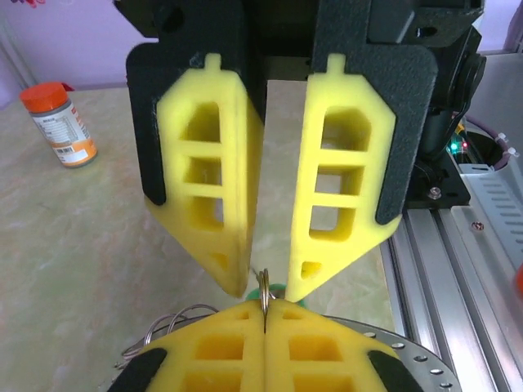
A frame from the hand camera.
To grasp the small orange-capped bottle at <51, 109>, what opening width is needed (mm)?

52 millimeters

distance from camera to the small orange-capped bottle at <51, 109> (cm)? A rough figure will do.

41 centimeters

